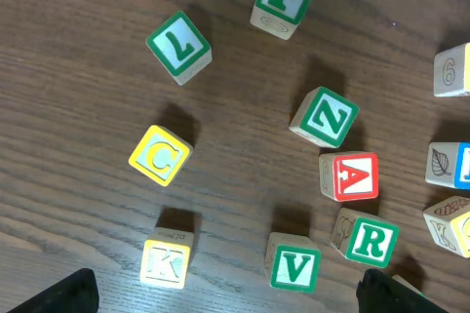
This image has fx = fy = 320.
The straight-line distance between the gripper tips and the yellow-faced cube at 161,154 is 12 centimeters.
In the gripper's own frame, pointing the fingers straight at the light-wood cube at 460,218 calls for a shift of 16 centimeters right and 5 centimeters down.
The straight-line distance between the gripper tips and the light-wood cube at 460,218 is 19 centimeters.
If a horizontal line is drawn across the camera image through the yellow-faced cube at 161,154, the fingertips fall below it.
